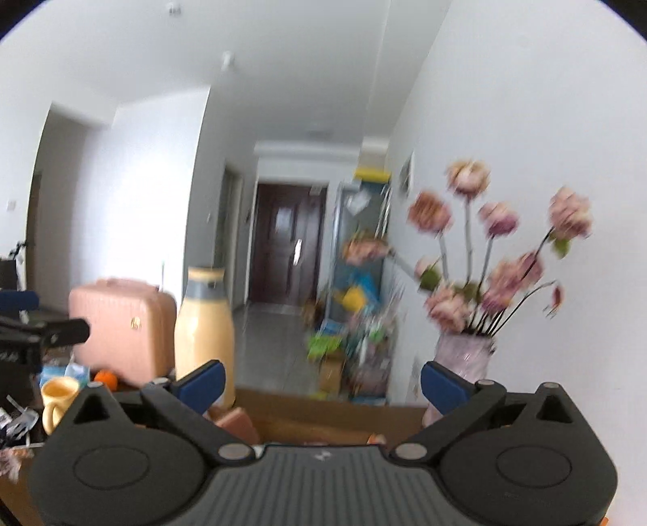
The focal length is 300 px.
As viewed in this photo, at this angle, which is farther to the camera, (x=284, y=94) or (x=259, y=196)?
(x=259, y=196)

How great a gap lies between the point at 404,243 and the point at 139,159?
2.792 m

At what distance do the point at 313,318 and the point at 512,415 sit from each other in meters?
3.999

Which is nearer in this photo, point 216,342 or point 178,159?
point 216,342

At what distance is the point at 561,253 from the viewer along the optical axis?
1.222 ft

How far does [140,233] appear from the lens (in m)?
2.630

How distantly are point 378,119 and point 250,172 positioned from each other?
2298 millimetres

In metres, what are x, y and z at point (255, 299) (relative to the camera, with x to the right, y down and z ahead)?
(-1.147, 0.119, 4.898)

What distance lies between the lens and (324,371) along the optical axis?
222.4cm

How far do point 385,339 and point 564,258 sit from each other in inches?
67.63

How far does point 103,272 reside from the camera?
8.888ft

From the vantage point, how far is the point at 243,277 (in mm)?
4646

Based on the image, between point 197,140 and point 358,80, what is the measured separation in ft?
5.309

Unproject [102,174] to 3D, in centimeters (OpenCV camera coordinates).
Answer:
(-254.8, -134.8, 254.8)

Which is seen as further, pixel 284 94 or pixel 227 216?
pixel 227 216

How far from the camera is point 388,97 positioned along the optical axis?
2293 millimetres

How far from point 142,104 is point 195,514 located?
150.03 inches

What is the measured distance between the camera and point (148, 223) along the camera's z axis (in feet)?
8.579

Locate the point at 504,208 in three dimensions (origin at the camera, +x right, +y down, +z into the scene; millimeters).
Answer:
(262, -124, 373)

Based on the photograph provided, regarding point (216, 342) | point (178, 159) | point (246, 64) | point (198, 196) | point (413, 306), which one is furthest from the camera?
point (198, 196)

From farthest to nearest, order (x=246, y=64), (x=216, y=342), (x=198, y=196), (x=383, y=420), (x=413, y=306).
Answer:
(x=198, y=196) → (x=246, y=64) → (x=413, y=306) → (x=383, y=420) → (x=216, y=342)

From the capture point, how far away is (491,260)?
0.851 metres

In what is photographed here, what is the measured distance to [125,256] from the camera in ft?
8.762
